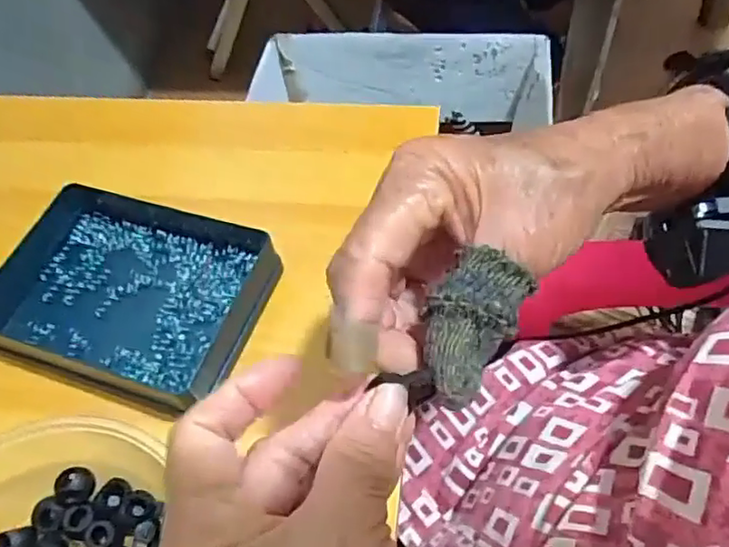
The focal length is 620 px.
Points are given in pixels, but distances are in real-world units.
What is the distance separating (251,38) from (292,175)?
890 millimetres

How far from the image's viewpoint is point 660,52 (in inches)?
47.87

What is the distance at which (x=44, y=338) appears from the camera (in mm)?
361

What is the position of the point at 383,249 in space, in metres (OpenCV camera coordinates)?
(0.006, -0.008, 0.212)

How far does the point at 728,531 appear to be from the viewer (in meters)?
0.176

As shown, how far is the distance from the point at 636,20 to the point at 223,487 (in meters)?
1.218

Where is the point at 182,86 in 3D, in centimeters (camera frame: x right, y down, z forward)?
(-36.6, -37.7, 125.9)

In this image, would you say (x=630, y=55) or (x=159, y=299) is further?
(x=630, y=55)

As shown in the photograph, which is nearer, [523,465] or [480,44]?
[523,465]

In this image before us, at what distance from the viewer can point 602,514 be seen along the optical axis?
0.250 meters

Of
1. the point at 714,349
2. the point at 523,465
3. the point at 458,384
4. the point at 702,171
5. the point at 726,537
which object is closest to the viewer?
the point at 726,537

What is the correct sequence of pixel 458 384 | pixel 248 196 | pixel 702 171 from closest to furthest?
pixel 458 384
pixel 702 171
pixel 248 196

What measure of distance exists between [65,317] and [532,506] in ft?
0.918

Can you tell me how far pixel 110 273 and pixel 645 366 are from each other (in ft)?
1.036

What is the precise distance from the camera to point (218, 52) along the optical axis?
1.208 meters

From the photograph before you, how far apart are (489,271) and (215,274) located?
0.204 meters

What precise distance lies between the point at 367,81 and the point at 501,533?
75.2cm

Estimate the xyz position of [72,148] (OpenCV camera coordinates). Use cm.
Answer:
(-21.2, -9.0, 45.5)

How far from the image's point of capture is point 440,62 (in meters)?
0.869

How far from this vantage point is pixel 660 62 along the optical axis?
1229mm

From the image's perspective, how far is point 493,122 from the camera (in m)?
0.926

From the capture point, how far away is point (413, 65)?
88.0 centimetres
